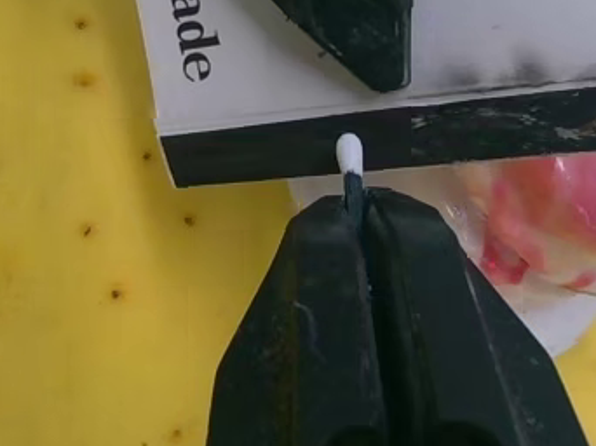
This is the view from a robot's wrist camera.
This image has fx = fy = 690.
3D dist the match near (351,169) to the point at (408,115)	1.2 centimetres
the match near (351,169) distance to camera	10.7 centimetres
the point at (408,115) vs the point at (544,408) nearer camera	The point at (544,408)
depth to the point at (135,251)	15.5 centimetres
sensor-to-point at (386,25) distance	9.6 centimetres
